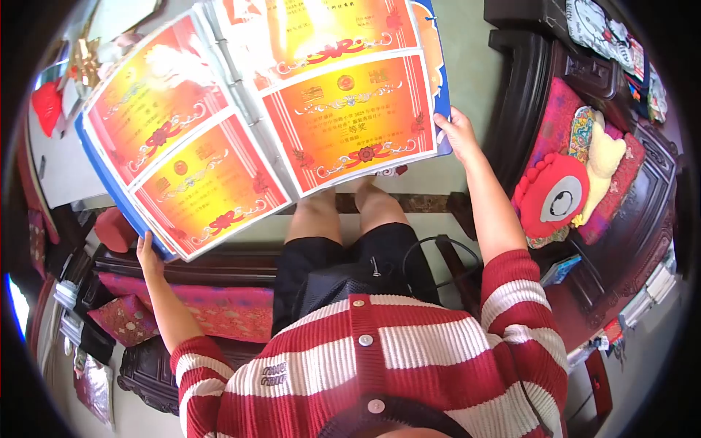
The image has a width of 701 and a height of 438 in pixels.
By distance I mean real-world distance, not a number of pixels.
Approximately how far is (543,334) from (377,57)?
447mm

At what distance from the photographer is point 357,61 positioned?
29.6 cm

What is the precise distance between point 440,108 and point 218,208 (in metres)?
0.47

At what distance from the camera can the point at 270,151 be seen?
36.1 centimetres

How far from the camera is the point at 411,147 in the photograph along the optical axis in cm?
41.5

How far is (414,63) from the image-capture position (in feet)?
1.00

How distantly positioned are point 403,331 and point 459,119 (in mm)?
380

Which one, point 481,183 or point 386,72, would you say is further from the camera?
point 481,183

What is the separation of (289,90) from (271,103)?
3.7cm

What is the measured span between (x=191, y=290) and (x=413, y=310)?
0.92 m

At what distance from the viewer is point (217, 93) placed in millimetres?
261

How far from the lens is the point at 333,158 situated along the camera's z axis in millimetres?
410

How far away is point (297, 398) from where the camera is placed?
0.15 meters

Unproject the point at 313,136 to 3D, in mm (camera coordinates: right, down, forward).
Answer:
(-67, -155, 375)

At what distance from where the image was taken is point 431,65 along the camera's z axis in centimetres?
30.8

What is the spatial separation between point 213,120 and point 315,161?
0.664 feet

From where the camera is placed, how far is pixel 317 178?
0.42 metres

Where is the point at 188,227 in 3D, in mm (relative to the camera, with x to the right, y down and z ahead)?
(-339, 8, 379)

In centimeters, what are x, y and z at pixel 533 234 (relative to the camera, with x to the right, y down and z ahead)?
(73.6, 4.5, 68.0)
